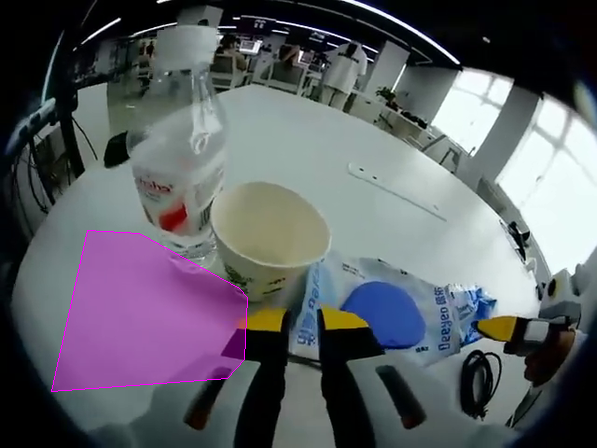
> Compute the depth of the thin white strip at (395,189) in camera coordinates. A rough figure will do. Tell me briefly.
Around 39 cm.
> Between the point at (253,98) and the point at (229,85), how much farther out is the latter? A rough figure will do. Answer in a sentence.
I'd say 135 cm.
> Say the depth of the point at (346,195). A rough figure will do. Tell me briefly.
31 cm or so.
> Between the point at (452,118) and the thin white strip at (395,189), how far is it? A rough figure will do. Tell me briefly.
Best guess: 410 cm.
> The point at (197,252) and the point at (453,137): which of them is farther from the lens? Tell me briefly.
The point at (453,137).
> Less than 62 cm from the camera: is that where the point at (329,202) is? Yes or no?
yes
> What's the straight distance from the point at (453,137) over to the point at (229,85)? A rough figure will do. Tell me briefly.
roughly 383 cm
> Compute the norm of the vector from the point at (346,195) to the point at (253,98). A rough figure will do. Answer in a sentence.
The distance is about 52 cm.
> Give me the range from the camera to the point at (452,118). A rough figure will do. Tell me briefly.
Close to 266 cm.
